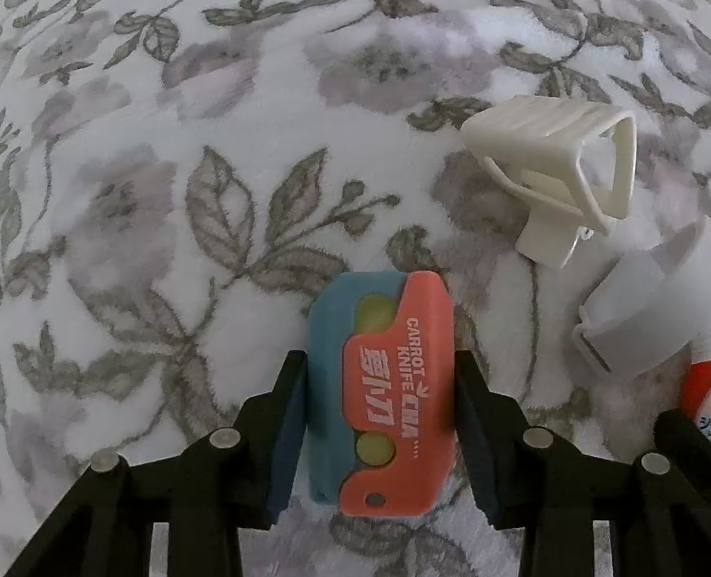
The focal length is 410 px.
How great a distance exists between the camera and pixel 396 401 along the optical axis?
0.104m

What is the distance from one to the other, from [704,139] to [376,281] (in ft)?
0.594

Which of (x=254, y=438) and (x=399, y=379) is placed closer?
(x=254, y=438)

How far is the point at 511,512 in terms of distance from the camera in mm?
66

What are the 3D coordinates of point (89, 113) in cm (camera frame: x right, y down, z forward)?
(-13.0, -8.1, 15.3)

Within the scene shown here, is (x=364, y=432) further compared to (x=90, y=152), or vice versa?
(x=90, y=152)

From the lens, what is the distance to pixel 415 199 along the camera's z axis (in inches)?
5.44

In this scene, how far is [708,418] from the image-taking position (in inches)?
3.87

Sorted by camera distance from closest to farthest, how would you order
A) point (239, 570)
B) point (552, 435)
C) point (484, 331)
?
1. point (239, 570)
2. point (552, 435)
3. point (484, 331)

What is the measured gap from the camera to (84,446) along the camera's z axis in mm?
127

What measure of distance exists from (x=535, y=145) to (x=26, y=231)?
0.209 m

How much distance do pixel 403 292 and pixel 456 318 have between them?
30 millimetres

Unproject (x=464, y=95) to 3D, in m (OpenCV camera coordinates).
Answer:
(0.043, -0.077, 0.145)

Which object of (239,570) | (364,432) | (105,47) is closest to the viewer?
(239,570)

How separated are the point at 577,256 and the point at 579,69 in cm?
9.2

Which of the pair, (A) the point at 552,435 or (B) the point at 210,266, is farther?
(B) the point at 210,266

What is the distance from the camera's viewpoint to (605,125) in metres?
0.084

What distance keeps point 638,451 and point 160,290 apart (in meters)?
0.187

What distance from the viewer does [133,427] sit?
0.128 metres

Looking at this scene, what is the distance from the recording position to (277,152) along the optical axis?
143 mm

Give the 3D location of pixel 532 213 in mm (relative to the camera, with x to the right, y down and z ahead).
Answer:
(61, -25, 129)

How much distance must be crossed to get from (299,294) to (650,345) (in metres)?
0.109

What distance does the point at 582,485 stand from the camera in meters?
0.062
